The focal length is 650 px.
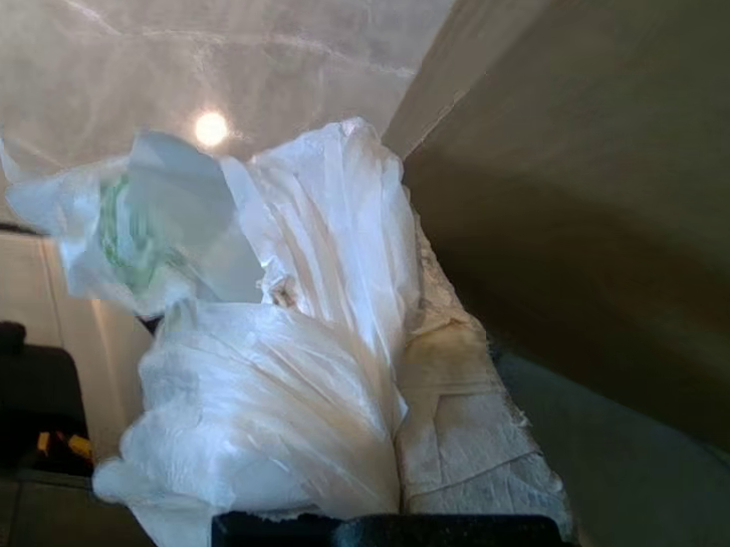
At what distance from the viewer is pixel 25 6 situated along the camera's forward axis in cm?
76.5

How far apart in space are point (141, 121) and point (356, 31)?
291 millimetres

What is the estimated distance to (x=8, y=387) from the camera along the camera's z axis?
51.4 cm

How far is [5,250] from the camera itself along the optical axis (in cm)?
51.5

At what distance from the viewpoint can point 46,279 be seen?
0.52 m

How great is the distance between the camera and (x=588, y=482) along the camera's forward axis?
32.27 inches

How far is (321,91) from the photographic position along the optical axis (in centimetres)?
80.0

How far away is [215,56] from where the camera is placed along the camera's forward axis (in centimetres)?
78.7

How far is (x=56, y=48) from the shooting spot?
0.77 m

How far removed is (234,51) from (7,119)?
29.8cm

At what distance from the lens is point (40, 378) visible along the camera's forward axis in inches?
20.30

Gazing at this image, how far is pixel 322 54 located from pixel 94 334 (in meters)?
0.46

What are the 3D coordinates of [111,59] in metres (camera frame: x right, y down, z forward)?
(-0.317, -0.268, 0.776)

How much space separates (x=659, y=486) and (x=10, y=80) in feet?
3.07

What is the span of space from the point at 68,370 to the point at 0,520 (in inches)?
7.80

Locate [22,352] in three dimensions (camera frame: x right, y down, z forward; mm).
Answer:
(-284, 66, 515)

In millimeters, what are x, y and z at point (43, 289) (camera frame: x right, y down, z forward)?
(-267, 14, 516)
